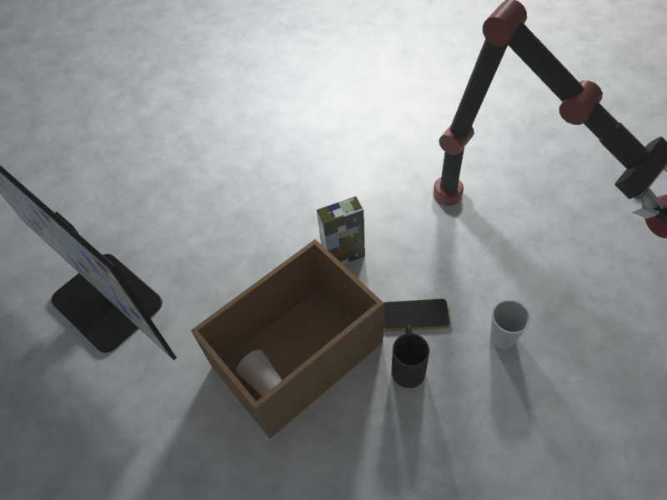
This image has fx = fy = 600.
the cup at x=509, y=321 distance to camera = 122 cm
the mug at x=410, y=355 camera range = 122 cm
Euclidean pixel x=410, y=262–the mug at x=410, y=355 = 23 cm
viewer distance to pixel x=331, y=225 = 123 cm
